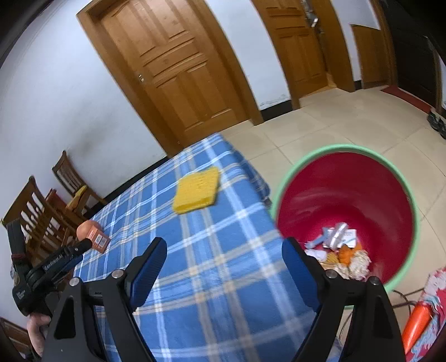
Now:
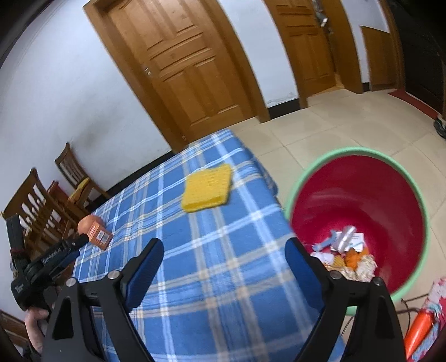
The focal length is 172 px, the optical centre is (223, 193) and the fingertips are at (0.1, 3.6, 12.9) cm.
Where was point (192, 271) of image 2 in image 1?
[183, 269]
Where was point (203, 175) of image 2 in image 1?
[193, 178]
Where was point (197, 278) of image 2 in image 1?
[188, 274]
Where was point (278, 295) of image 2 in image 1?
[262, 289]
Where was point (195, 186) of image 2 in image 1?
[185, 189]
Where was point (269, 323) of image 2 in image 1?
[255, 315]
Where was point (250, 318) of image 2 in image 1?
[236, 310]
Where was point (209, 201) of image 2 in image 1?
[198, 203]
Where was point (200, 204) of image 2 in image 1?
[189, 205]
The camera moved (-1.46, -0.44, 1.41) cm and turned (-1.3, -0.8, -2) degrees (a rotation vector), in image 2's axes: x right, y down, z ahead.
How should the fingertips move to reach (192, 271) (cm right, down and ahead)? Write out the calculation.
Same point in image 1: (183, 269)
Lens distortion: small
With the camera's turn undone = (183, 269) rotated by (1.3, 0.8, 2) degrees = (183, 263)
Parallax in x = 183 - 192 = -9 px, too small to triangulate
Depth by eye ~ 19.5 cm
Right of the camera ~ -3.9 cm
Down from the camera ~ 9.7 cm
Offset = (right, down, depth) - fingertips = (-3.9, 9.7, 19.5) - (0.1, 3.6, 12.9) = (-4.0, 6.1, 6.6) cm
Between the fingers? no
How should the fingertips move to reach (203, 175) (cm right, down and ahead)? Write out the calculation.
Same point in image 1: (193, 178)
Lens distortion: small
With the camera's turn undone = (193, 178) rotated by (1.3, 0.8, 2) degrees = (196, 173)
Parallax in x = 196 - 203 = -7 px, too small to triangulate
Depth by eye ~ 28.6 cm
Right of the camera = (x - centre x) * depth / focal length = (203 - 223) * 28.6 / 172 = -3.3 cm
Down from the camera = (y - centre y) * depth / focal length = (175 - 193) * 28.6 / 172 = -3.0 cm
Offset = (right, down, depth) - fingertips = (-3.3, -3.0, 28.6) - (0.1, 3.6, 12.9) = (-3.4, -6.6, 15.7) cm
Between the fingers? no
